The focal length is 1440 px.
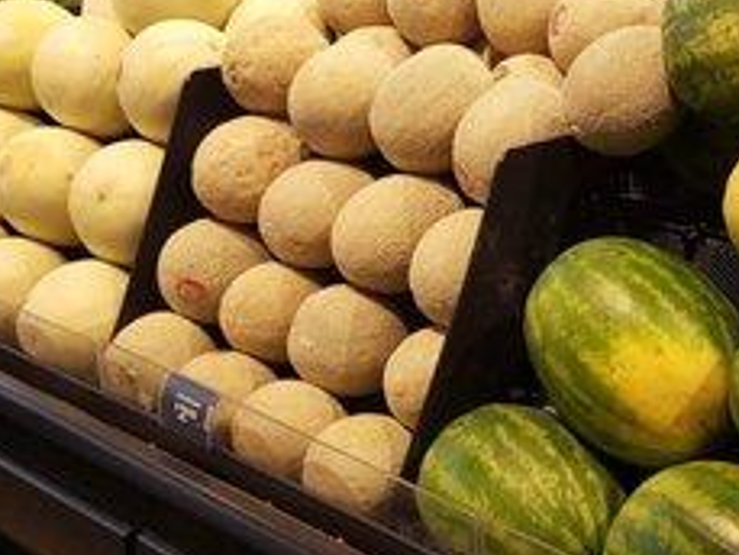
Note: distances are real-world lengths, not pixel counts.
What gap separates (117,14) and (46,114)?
20 centimetres

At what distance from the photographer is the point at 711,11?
131cm

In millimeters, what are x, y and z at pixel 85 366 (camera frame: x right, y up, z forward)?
(-364, -115, 1893)

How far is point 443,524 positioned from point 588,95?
45 cm

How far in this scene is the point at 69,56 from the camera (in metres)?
2.14

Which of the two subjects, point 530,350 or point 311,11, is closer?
point 530,350

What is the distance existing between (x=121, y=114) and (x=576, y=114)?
0.92m

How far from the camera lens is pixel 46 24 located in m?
2.30

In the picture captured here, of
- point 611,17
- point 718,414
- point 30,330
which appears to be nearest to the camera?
point 718,414

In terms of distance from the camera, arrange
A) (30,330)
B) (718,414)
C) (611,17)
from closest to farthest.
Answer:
(718,414)
(611,17)
(30,330)

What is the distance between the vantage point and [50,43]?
2193 mm

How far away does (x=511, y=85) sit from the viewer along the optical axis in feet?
5.32

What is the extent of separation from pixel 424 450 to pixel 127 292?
612mm

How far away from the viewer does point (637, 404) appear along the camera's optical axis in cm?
128

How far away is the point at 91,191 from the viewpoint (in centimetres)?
204

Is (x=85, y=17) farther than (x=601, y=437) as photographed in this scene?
Yes

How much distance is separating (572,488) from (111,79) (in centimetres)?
110

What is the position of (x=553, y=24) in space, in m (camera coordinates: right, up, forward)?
(0.22, 0.30, 1.69)

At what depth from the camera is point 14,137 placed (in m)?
2.22

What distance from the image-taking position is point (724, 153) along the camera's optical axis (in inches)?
56.5

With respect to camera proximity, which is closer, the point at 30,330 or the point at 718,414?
the point at 718,414

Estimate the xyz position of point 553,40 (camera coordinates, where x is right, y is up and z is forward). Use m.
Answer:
(0.22, 0.28, 1.68)

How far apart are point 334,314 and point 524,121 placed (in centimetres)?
33
